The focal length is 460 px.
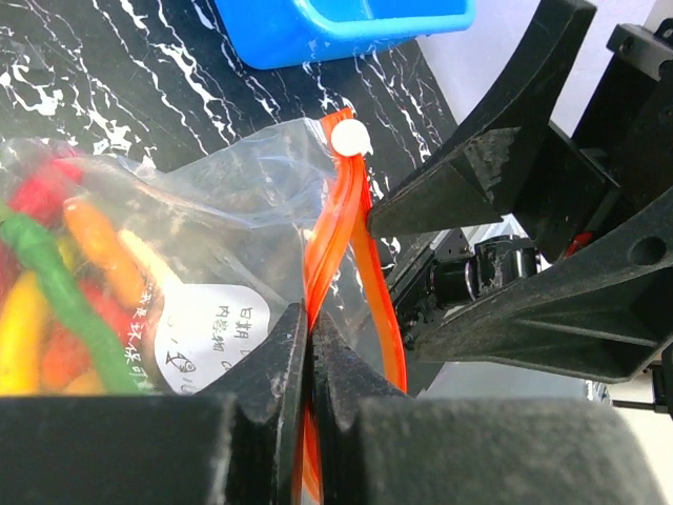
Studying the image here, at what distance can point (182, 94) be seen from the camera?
1.323 ft

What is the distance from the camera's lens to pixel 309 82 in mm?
516

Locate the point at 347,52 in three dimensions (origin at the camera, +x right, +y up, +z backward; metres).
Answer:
(0.012, 0.228, -0.518)

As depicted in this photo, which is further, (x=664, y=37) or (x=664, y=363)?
(x=664, y=363)

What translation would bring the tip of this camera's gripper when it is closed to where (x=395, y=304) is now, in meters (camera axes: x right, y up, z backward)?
(0.080, -0.042, -0.399)

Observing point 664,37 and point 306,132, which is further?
point 306,132

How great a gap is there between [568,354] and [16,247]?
32.4 cm

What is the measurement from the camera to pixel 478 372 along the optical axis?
651mm

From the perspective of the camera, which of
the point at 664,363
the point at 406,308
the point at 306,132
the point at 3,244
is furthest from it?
the point at 664,363

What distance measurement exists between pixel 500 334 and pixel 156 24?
0.394m

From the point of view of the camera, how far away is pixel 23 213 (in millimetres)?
298

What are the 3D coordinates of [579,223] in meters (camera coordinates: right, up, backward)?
(0.098, 0.012, -0.188)

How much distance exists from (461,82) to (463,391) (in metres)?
0.467

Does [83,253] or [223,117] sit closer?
[83,253]

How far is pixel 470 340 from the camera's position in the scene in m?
0.164

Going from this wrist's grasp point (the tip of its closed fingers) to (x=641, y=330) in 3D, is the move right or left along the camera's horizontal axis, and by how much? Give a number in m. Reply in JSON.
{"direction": "right", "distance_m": 0.115}

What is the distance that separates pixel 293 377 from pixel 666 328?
5.34 inches

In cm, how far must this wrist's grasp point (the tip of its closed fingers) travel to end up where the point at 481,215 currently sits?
11.7

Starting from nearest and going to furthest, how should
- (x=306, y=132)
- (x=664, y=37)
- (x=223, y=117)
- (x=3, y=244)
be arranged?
(x=664, y=37)
(x=3, y=244)
(x=223, y=117)
(x=306, y=132)

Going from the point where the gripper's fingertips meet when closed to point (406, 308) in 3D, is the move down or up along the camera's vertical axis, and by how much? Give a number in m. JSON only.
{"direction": "down", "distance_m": 0.049}

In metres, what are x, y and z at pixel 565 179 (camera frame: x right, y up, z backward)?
(0.096, 0.031, -0.195)

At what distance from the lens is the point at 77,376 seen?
0.874 ft

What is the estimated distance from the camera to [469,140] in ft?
0.632

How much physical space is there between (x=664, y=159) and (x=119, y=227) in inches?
12.63

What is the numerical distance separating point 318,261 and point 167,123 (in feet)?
1.011

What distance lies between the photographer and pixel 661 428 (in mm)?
2346

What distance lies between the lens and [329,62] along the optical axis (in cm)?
54.6
